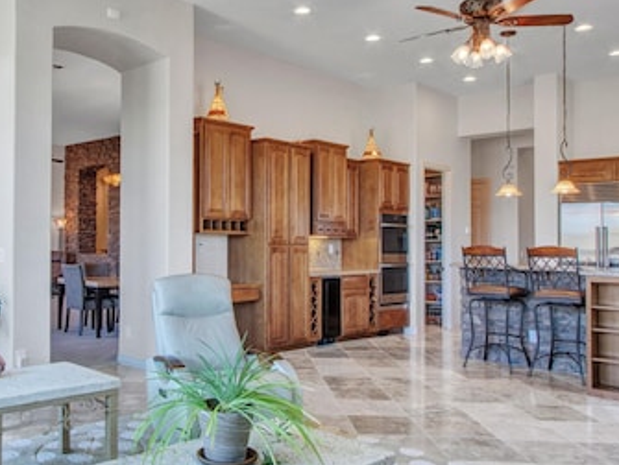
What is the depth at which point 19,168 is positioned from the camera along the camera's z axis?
4.47 m

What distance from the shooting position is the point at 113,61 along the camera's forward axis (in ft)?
19.4

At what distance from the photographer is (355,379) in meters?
5.75

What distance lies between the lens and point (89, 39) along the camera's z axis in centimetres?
533

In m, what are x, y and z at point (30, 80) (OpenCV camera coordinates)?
(-2.16, -1.18, 4.56)

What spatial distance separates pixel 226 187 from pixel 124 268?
4.41 feet

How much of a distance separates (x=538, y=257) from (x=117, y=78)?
543 cm

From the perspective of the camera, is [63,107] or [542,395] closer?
[542,395]

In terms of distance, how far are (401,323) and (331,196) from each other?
2137 mm

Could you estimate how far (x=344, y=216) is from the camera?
7919 mm

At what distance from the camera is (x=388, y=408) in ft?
15.7

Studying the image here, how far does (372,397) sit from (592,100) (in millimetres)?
5710

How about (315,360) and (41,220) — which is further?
(315,360)

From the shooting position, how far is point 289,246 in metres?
7.05

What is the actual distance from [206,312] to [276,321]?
2798 mm

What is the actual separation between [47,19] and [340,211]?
4.23m

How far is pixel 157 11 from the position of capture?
5.55m

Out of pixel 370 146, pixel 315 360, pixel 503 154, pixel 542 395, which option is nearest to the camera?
pixel 542 395

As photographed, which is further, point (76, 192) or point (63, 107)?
point (76, 192)

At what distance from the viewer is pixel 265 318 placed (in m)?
6.70

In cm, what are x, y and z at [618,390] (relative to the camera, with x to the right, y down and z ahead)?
(246, 129, 554)

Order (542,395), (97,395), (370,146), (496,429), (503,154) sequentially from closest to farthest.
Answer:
(97,395) → (496,429) → (542,395) → (370,146) → (503,154)

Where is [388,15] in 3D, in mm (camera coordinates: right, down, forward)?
(741, -2120, 6284)
